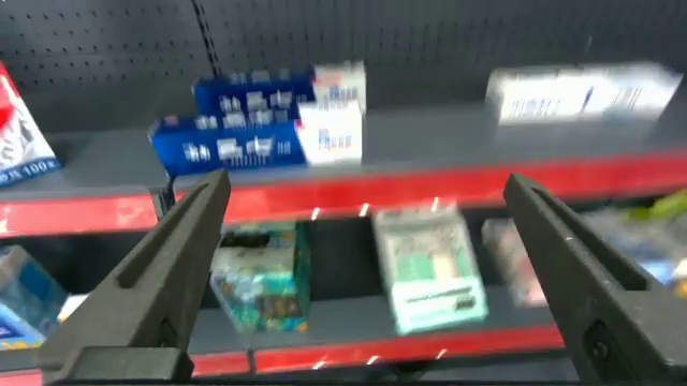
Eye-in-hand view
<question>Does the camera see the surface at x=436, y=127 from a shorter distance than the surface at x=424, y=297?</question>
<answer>Yep</answer>
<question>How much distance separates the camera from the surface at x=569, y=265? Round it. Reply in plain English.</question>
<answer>Looks like 4 inches.</answer>
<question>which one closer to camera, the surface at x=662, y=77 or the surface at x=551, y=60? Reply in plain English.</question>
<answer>The surface at x=662, y=77 sits closer.</answer>
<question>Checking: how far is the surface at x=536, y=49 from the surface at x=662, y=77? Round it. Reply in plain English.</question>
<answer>Roughly 9 inches in a straight line.</answer>
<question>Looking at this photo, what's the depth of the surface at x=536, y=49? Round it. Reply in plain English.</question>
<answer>Approximately 25 inches.</answer>
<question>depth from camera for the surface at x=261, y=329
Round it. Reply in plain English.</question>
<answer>Somewhere near 28 inches.</answer>
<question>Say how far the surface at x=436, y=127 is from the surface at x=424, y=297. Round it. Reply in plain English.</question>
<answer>Somewhere around 14 inches.</answer>
